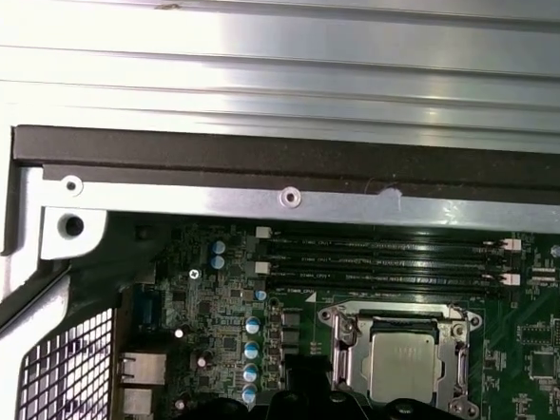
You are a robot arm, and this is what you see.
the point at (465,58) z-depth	10.5 inches
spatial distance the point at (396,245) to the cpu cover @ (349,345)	2.7 inches
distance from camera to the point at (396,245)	9.2 inches
